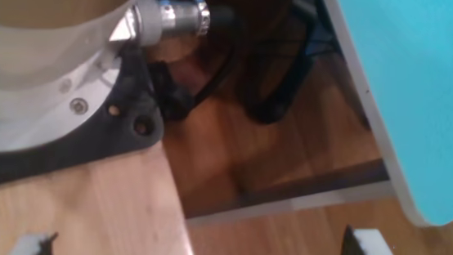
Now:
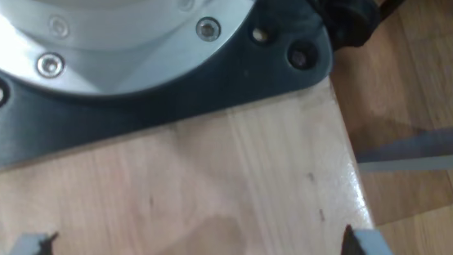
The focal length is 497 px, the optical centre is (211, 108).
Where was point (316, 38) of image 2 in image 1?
[153, 115]
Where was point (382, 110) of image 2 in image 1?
[210, 174]
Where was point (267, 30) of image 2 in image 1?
[119, 108]
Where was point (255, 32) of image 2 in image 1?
[110, 108]
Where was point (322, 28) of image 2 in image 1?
[156, 108]
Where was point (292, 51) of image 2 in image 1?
[136, 123]
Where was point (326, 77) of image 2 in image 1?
[159, 140]
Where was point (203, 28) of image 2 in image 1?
[75, 105]
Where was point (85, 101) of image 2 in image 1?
out of view
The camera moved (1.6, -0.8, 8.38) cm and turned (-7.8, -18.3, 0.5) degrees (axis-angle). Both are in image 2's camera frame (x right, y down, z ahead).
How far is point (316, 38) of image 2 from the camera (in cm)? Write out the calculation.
Match in image 1: (153, 115)
Lens distortion: small
Corrected for the turn = (153, 115) rotated by (7.8, 18.3, -0.5) degrees = (314, 46)
Disparity in y = 46 − 38 = 8 px, too small to triangulate
Depth by eye ≈ 18.9 cm
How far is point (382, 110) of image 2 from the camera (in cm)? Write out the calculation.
Match in image 1: (210, 174)
Lens distortion: small
Corrected for the turn = (210, 174) rotated by (7.8, 18.3, -0.5) degrees = (374, 106)
Disparity in x = 374 − 382 = -8 px, too small to triangulate
Depth by eye ≈ 94.7 cm
